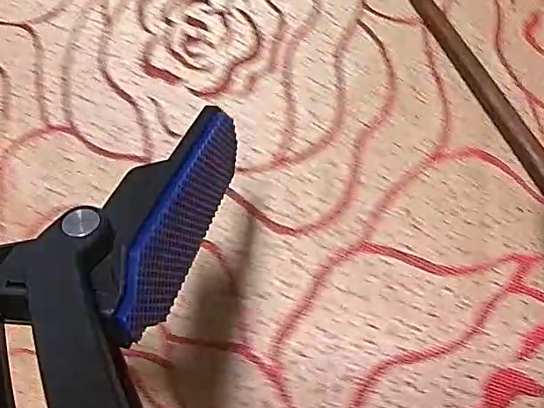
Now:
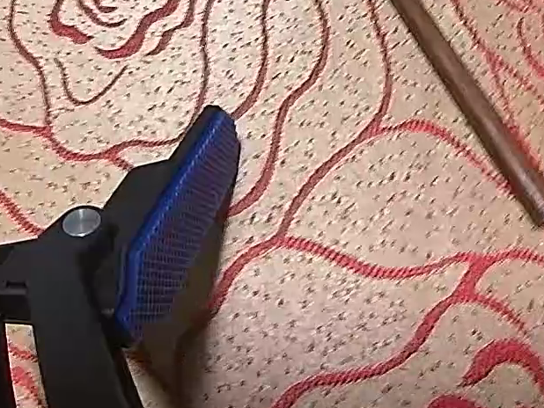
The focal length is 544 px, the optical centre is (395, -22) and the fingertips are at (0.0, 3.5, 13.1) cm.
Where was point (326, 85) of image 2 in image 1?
[395, 122]
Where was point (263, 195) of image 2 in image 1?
[347, 211]
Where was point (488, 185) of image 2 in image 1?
[531, 200]
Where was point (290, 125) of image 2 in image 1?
[367, 154]
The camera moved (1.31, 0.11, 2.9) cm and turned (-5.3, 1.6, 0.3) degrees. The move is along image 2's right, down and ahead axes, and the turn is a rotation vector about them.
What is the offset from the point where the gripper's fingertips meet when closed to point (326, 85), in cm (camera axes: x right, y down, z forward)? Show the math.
Match in image 1: (395, 122)
Lens distortion: small
Corrected for the turn = (395, 122) rotated by (5.3, -1.6, -0.3) degrees = (381, 69)
Disparity in x = 381 - 326 = 55 px
Pixels from centre = 381 - 395 = -14 px
Depth = (focal length · move right - pixels from centre · move ahead) / disparity = (544 · 1.31 - (-14) · 2.9) / 55 = (712.64 - (-40.6)) / 55 = 753.24 / 55 = 13.7 cm
Right of the camera = (x - centre x) · depth / focal length = (326 - 395) · 13.7 / 544 = -1.7 cm
Down from the camera = (y - centre y) · depth / focal length = (85 - (-22)) · 13.7 / 544 = 2.7 cm
From the fingertips = (right, down, depth) - fingertips = (-1.7, 2.7, 13.7) - (0.0, 3.5, 13.1) = (-1.7, -0.8, 0.6) cm
If I closed now, would that point be between the fingertips? maybe
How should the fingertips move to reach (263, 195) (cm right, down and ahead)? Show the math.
Match in image 1: (347, 211)
Lens distortion: too large to triangulate
Estimated depth ≈ 11.4 cm
Right of the camera ≈ -3.0 cm
Down from the camera ≈ 4.9 cm
From the fingertips = (right, down, depth) - fingertips = (-3.0, 4.9, 11.4) - (0.0, 3.5, 13.1) = (-3.0, 1.4, -1.7) cm
If I closed now, would that point be between the fingertips? maybe
